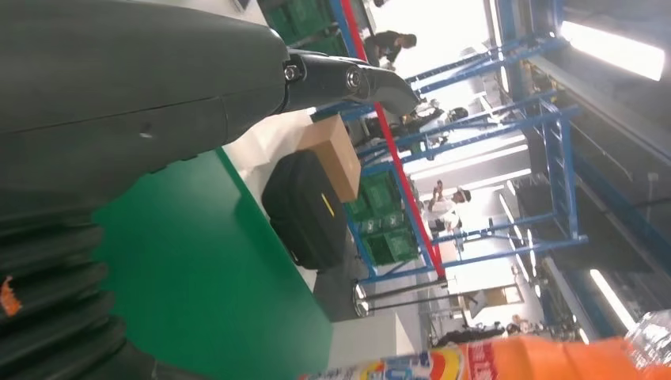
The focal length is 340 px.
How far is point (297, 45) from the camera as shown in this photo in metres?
2.348
